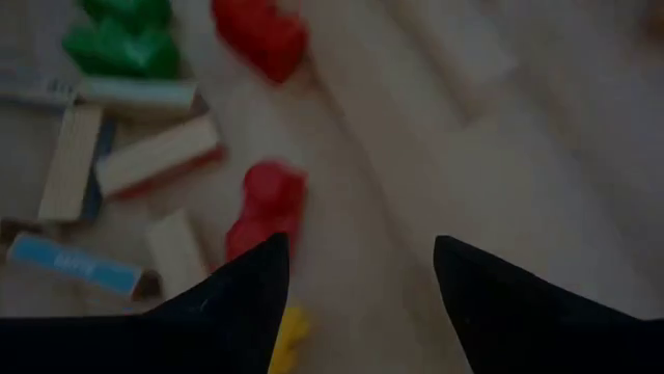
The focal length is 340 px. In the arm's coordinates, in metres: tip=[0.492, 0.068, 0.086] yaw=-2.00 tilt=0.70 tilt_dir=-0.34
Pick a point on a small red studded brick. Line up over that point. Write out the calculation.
Small red studded brick: at (265, 209)
Going straight down, the gripper lands at: (364, 271)
Error right in the image: about -0.054 m
Error up in the image: about 0.030 m
Image right, in the arm's axes = (cos(yaw), sin(yaw)) = (cos(-2.00), sin(-2.00)) = (-0.416, -0.909)
Image up, in the arm's axes = (-sin(yaw), cos(yaw)) = (0.909, -0.416)
Move = error right * image right + error up * image up = -0.054 * (-0.416, -0.909) + 0.030 * (0.909, -0.416) = (0.050, 0.037) m
Target = tip + move = (0.492, 0.068) + (0.050, 0.037) = (0.542, 0.105) m
Length of the move = sqrt(0.050^2 + 0.037^2) = 0.062 m
Already lined up (within 0.02 m)? 0.062 >= 0.02, so no
